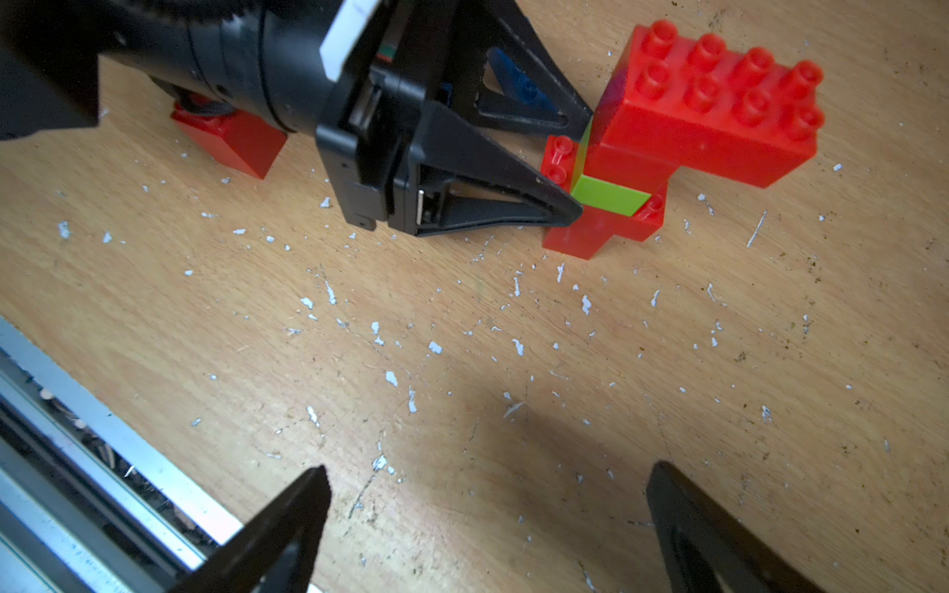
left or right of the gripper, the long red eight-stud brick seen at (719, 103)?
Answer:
Right!
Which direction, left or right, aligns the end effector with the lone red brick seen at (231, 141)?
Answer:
The answer is left.
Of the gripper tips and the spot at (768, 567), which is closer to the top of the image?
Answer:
The gripper tips are nearer the top of the image than the spot at (768, 567).
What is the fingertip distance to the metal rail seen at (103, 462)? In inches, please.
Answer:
approx 9.5 inches
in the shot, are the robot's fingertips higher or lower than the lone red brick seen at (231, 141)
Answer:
The robot's fingertips are lower in the shot.
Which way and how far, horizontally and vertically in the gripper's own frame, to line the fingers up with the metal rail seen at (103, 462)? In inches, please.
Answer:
You'd move 8.6 inches left and 3.1 inches down.
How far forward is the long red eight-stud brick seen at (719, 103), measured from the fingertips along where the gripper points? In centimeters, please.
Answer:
6.0 centimeters more.
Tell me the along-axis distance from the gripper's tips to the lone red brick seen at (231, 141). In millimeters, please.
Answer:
138 millimeters along the approach axis.
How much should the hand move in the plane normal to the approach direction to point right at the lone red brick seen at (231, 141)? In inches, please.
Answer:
You'd move 5.6 inches left and 3.0 inches up.
